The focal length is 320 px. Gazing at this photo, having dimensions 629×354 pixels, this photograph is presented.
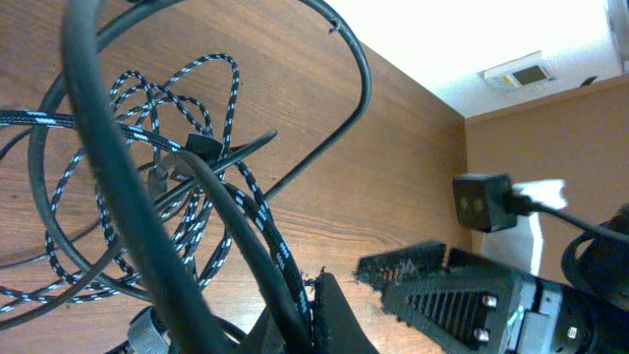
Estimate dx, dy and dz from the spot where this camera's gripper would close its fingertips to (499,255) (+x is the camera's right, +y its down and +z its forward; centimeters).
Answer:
(13.0, 2.0, 12.6)

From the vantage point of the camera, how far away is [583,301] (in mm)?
202

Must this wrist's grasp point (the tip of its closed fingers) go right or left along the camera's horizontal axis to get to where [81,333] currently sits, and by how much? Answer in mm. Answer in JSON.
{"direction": "left", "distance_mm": 224}

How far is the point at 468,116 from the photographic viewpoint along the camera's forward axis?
1.020 m

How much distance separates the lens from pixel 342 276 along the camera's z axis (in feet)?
1.809

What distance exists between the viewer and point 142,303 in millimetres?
340

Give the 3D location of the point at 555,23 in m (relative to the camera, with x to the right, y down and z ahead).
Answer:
(0.461, -0.296, 0.605)

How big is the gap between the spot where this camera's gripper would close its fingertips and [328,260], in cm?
45.3

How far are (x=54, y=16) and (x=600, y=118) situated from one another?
1.075 metres

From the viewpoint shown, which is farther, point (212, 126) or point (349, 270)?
point (349, 270)

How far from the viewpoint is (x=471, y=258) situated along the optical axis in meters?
0.238

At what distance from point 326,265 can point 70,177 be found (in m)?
0.370

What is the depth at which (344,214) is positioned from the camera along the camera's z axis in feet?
1.895

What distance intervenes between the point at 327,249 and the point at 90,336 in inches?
13.13

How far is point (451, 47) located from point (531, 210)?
0.587 meters

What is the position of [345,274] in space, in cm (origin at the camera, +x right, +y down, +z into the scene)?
(5.3, 17.0, 55.8)

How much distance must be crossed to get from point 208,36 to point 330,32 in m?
0.242

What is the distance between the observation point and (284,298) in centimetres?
6.8

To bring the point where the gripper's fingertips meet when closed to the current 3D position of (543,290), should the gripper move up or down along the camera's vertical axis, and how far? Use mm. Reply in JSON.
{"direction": "down", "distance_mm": 34}

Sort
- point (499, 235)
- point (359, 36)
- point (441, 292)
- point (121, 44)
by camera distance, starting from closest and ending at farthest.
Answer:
1. point (441, 292)
2. point (499, 235)
3. point (121, 44)
4. point (359, 36)

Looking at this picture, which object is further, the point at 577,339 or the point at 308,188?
the point at 308,188

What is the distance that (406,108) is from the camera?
30.70 inches

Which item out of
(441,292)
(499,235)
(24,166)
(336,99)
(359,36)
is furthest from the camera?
(359,36)

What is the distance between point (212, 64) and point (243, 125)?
0.092 meters

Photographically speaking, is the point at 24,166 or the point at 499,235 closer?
the point at 499,235

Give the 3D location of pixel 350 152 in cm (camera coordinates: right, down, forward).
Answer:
(6.7, -4.7, 61.3)

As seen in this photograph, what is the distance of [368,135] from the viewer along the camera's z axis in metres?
0.661
